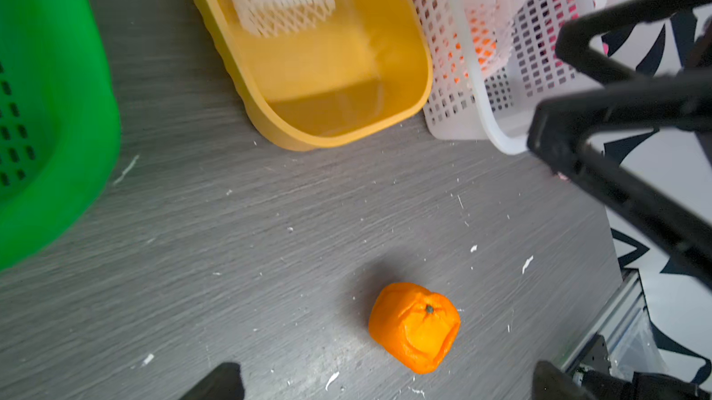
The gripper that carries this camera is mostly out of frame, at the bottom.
Lining the jaws up with the yellow tub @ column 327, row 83 requires a translation of 1.8 inches to the left and 2.4 inches up.
Aiming the tool tip at the white basket @ column 468, row 112 without moving forward requires 3.1 inches to the right and 1.6 inches up.
The orange sits 6.0 inches from the gripper's fingertips.
The distance from the fingertips to the green basket @ column 28, row 106 is 9.4 inches.
Ignoring sideways offset, the yellow tub is ahead of the fingertips along the gripper's pointing direction by 9.2 inches.
The distance from the camera to the white basket @ column 468, row 112 is 10.5 inches.
